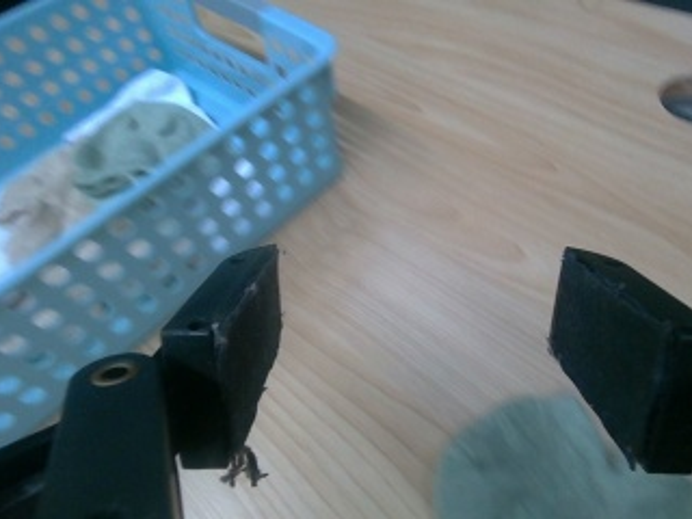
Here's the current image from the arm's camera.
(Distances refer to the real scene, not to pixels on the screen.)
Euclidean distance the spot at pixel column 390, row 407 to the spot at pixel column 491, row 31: 29.5 centimeters
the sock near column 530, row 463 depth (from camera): 17.5 centimeters
